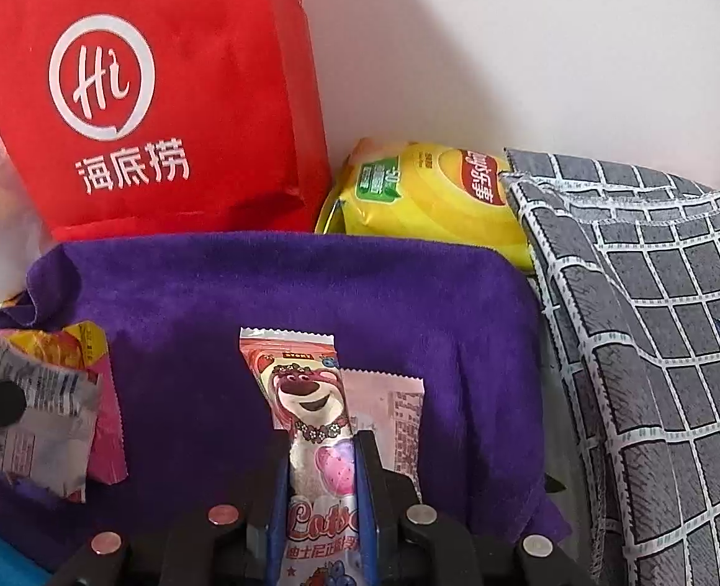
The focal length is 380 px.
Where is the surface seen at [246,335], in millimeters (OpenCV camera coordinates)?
(-42, 15, 137)

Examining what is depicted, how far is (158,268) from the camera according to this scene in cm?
24.0

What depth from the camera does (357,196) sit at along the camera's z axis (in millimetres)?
237

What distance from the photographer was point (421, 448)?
158mm

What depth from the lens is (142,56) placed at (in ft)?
0.50

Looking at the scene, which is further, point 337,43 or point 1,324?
point 337,43

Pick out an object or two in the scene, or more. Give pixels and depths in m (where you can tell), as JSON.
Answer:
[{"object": "checked grey cloth", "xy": [675, 357]}, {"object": "bear snack bar", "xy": [314, 419], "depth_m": 0.112}]

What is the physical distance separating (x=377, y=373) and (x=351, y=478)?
86 mm

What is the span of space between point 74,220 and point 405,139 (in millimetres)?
273

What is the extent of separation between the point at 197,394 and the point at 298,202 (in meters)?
0.12

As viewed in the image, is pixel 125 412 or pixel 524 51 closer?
pixel 125 412

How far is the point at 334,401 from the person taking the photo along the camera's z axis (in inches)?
4.73

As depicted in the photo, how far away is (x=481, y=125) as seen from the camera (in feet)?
0.96

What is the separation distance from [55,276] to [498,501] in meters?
0.32

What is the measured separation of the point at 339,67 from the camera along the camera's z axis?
0.27 m

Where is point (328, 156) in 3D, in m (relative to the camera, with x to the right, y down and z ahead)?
(-0.024, -0.113, 0.302)

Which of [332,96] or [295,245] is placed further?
[332,96]

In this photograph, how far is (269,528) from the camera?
6.8 cm
